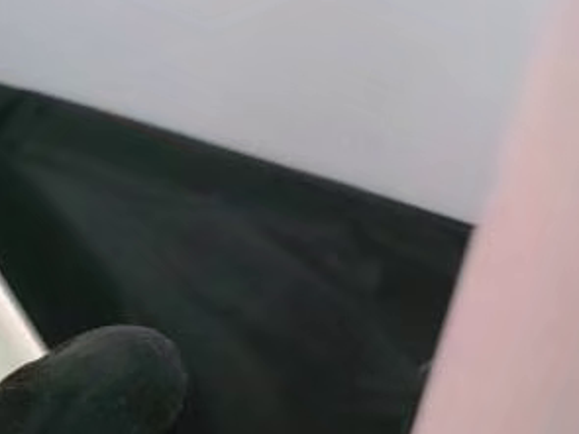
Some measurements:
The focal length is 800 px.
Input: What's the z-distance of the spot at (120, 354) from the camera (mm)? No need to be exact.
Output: 85 millimeters
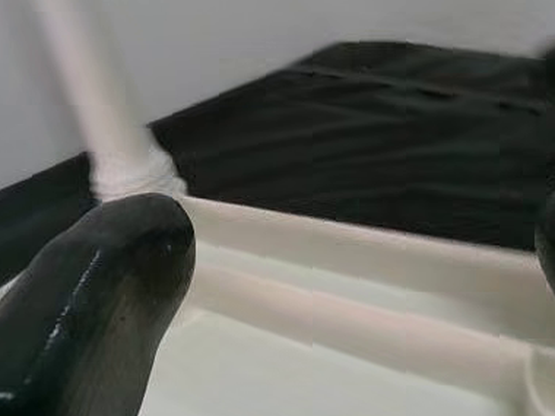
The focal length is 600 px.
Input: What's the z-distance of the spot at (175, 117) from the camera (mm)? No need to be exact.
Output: 522 millimeters
